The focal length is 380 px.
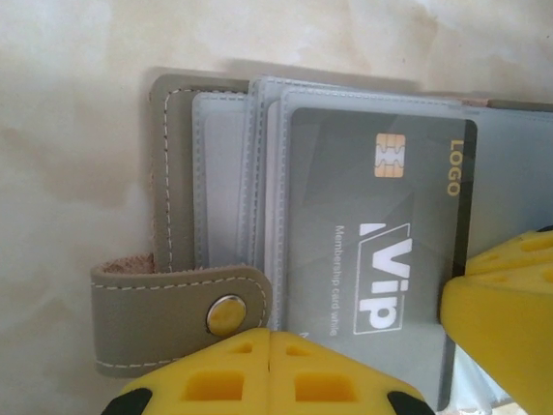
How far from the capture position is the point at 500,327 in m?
0.089

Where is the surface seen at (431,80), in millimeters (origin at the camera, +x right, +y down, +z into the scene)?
(48, -39, 119)

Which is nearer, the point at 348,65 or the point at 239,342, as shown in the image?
the point at 239,342

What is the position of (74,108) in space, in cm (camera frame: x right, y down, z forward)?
(-4.6, -2.2, 8.4)

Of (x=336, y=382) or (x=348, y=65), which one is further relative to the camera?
(x=348, y=65)

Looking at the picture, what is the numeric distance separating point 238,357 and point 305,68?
0.247ft

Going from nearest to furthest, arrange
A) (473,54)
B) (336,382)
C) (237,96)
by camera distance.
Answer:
1. (336,382)
2. (237,96)
3. (473,54)

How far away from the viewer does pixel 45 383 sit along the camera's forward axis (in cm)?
8.5

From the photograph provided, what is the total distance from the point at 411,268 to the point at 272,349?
0.047 metres

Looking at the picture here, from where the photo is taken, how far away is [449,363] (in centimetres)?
11.3

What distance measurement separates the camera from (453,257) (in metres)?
0.109

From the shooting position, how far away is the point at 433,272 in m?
0.107

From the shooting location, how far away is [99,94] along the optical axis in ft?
0.283

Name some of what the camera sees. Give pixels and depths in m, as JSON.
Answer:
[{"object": "dark credit card", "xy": [369, 236], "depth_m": 0.099}, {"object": "grey card holder", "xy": [172, 168], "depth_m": 0.092}]

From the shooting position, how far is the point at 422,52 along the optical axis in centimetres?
11.7

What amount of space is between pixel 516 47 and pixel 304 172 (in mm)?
96

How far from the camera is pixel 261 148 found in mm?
91

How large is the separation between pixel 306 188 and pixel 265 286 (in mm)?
26
